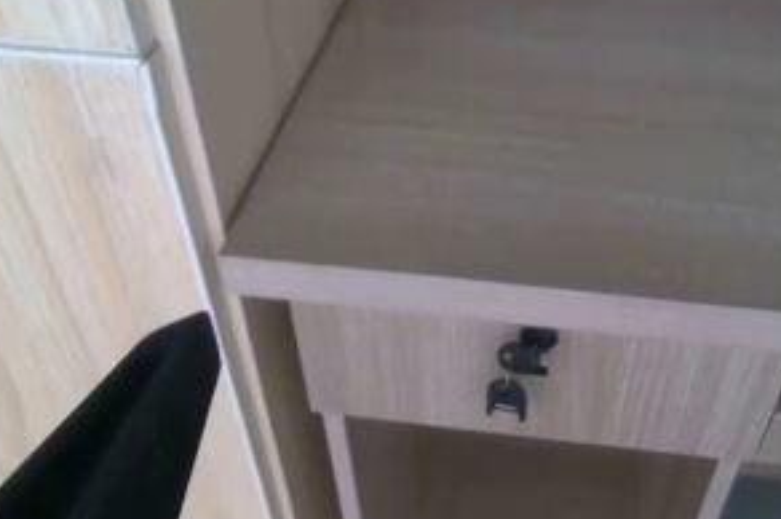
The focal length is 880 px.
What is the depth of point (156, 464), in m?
0.11
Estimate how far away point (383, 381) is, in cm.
51.1
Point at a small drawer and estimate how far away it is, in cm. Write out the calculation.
Pixel: (637, 394)
Edge pixels: (303, 358), (771, 407)
Size in the image = sqrt((771 - 303)^2 + (407 - 358)^2) = 471 px
True size ≈ 26.5 cm
Depth = focal length * true size / size in the image = 880 * 26.5 / 471 = 49.5 cm
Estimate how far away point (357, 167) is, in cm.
48.7
